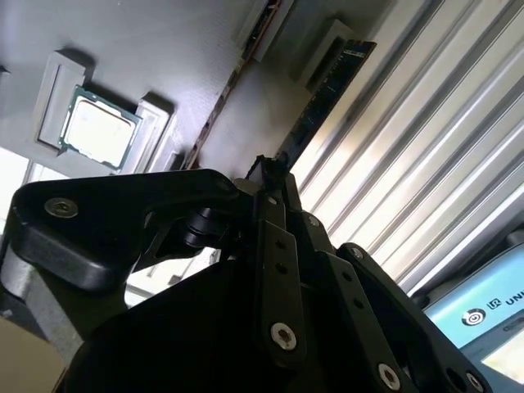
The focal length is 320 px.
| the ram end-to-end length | 5.8 centimeters. |
